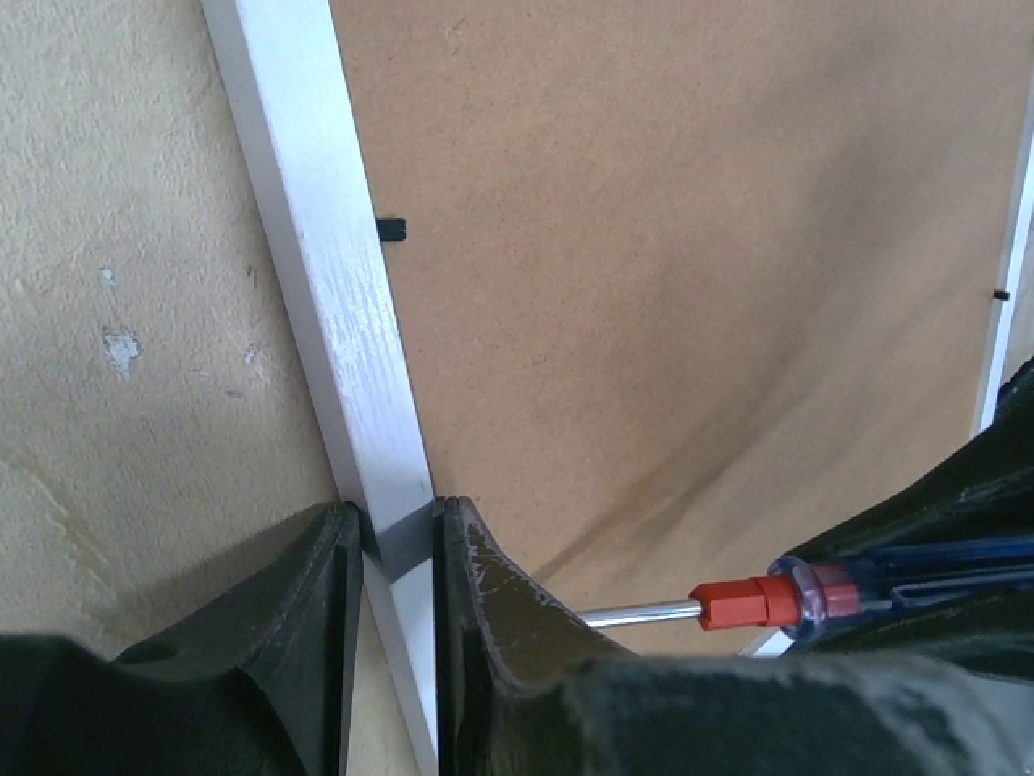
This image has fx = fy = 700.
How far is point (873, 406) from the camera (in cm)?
27.3
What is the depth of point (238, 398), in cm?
13.1
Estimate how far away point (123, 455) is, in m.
0.121
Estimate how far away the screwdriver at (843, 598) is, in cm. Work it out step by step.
Actual size ≈ 1.7 cm
Opposite edges: (840, 558), (846, 627)
Size in pixels = sqrt((846 - 840)^2 + (627 - 558)^2) = 69 px
Depth = focal length * actual size / size in pixels = 700 * 1.7 / 69 = 17.2 cm
